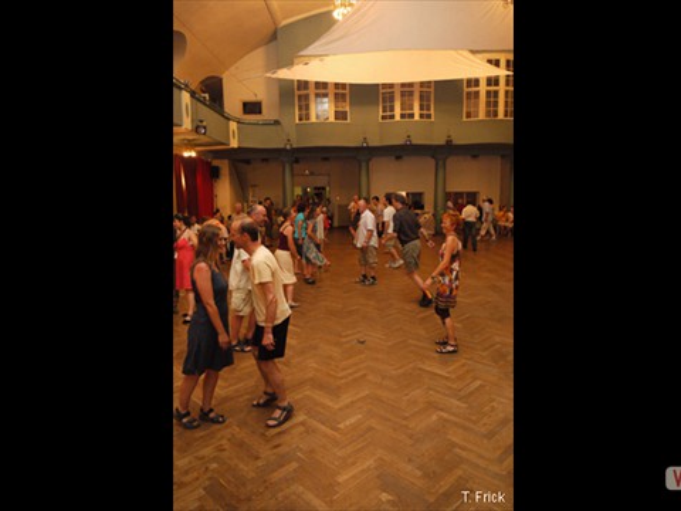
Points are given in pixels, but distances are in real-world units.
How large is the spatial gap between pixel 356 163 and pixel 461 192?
203 inches

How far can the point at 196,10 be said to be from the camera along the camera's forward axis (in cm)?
1308

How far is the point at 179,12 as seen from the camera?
40.7 ft

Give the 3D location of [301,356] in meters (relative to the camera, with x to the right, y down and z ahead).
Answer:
(-0.44, 1.16, 4.94)

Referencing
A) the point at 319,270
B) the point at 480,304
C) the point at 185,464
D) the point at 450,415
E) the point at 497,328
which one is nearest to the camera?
the point at 185,464

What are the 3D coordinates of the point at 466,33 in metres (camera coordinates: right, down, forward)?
(1.53, -2.71, 5.27)

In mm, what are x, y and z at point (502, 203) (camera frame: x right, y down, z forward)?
(7424, -2361, 19716)

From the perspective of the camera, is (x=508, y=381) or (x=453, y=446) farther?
(x=508, y=381)

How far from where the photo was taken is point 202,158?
16944 mm

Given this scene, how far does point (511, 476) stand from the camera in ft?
9.09

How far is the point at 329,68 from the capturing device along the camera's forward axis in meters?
7.90

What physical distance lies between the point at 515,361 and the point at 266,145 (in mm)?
17190

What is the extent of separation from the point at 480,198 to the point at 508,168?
182 cm

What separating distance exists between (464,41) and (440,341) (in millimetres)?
3664

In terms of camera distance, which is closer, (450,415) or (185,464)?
(185,464)

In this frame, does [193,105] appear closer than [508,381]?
No

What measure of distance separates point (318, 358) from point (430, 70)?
18.7ft

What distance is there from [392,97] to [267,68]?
562cm

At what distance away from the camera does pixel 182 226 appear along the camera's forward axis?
6.88 m

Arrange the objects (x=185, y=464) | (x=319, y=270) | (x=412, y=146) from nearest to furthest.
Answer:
(x=185, y=464) → (x=319, y=270) → (x=412, y=146)

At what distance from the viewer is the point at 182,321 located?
6.41 meters

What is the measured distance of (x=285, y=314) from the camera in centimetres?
348

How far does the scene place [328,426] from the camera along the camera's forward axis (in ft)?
11.3
